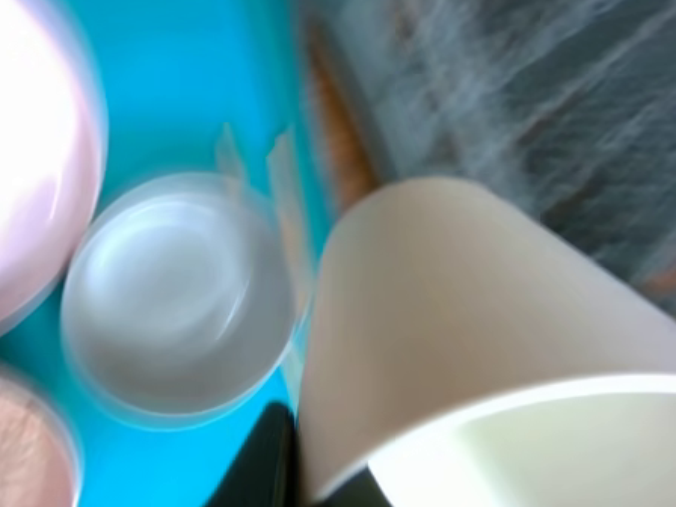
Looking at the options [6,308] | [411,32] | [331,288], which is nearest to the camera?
[331,288]

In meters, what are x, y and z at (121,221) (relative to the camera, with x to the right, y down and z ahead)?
(-0.109, -0.016, 0.238)

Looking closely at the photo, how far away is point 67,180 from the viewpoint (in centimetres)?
22.0

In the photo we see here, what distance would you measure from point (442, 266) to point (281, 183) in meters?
0.206

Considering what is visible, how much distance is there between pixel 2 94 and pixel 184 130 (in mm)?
84

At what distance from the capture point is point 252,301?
283 millimetres

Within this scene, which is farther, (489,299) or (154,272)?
(154,272)

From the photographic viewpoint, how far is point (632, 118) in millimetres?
411

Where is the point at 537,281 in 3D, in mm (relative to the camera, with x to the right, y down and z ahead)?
(34, 5, 85)

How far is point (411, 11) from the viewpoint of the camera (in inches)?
12.15

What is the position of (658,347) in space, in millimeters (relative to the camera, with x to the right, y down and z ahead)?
(44, 13, 70)

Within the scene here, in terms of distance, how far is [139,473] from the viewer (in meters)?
0.274

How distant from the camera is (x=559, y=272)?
89mm

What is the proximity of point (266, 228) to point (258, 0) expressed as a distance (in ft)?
0.410

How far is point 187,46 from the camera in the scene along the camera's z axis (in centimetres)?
24.7

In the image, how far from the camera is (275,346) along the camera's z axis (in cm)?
26.8

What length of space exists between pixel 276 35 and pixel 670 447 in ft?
0.825

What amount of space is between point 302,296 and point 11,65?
181mm

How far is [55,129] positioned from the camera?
0.216 metres

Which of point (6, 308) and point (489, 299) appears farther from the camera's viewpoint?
point (6, 308)

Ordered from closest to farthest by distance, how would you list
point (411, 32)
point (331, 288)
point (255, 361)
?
point (331, 288) < point (255, 361) < point (411, 32)

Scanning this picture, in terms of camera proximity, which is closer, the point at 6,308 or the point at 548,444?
the point at 548,444

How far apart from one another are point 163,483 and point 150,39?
248 mm
